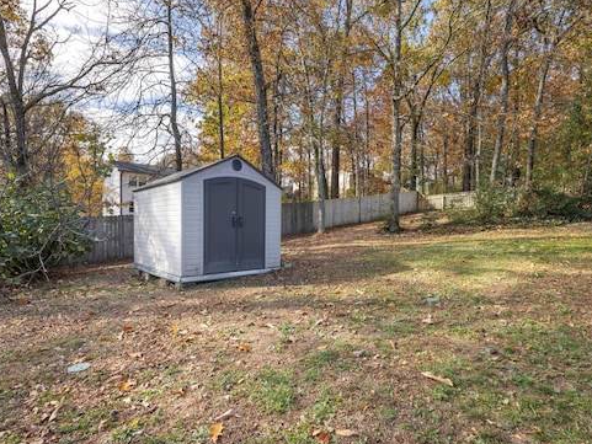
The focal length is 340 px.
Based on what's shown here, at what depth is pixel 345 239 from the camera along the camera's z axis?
37.2 ft

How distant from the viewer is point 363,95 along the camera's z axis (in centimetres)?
1747

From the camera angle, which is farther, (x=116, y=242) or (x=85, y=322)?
(x=116, y=242)

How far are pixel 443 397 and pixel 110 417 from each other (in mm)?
2233

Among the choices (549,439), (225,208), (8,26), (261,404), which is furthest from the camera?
(8,26)

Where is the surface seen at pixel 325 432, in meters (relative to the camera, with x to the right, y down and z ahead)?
(0.18, 1.24, 2.04)

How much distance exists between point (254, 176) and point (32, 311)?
3948 millimetres

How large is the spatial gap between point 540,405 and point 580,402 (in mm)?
270

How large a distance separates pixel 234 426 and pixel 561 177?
12556 millimetres

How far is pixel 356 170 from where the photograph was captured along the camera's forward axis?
21.4 m

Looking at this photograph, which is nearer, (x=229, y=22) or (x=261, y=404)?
(x=261, y=404)

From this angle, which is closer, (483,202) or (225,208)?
(225,208)

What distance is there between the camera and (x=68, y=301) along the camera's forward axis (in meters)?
5.32

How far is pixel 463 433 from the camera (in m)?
1.98

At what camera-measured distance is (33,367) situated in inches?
123

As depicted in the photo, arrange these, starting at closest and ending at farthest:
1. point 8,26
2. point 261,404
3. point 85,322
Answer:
point 261,404
point 85,322
point 8,26

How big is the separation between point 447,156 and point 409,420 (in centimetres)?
2698

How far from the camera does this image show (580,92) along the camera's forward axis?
10.7 m

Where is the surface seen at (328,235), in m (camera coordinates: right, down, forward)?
(1.20, 0.49, 12.83)

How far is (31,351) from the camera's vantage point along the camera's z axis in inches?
137

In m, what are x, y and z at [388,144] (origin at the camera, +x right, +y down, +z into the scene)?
(5.81, -4.89, 21.61)

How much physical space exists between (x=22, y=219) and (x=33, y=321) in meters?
2.68

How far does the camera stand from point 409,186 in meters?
23.6
